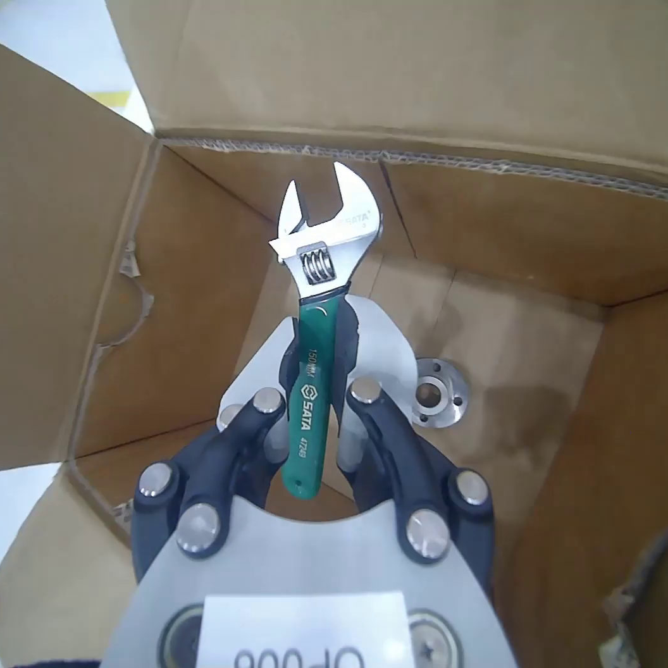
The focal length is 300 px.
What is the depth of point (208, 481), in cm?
6.6
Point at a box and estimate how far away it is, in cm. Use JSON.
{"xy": [21, 252], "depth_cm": 15.0}
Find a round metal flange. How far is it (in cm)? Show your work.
Pixel: (436, 398)
Edges: (438, 428), (444, 360)
Apparent size = sqrt((444 - 438)^2 + (428 - 360)^2) = 68 px
Actual size ≈ 5.4 cm
Distance = focal length * actual size / apparent size = 300 * 5.4 / 68 = 23.8 cm
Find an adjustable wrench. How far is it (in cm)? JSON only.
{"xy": [322, 252], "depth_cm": 12.3}
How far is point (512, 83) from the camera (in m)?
0.089
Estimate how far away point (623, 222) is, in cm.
10.4
